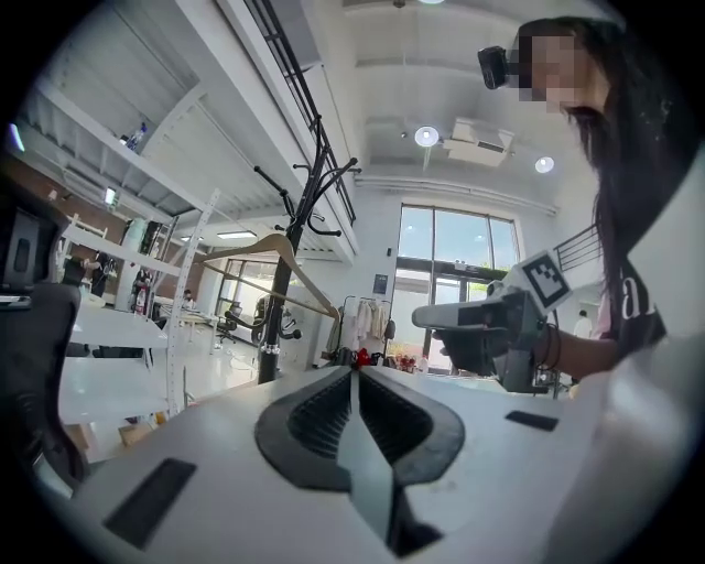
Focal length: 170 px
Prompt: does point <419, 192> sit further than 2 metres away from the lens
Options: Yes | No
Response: Yes

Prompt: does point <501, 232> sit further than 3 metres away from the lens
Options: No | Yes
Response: Yes

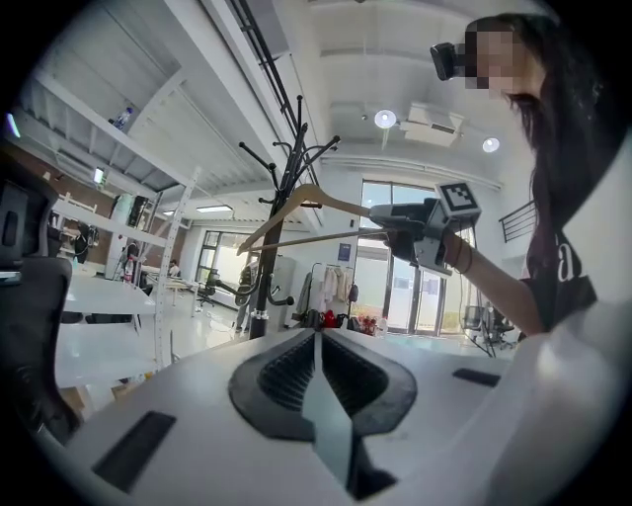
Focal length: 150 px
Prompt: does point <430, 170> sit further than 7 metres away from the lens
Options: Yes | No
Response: No

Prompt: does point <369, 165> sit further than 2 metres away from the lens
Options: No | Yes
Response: Yes

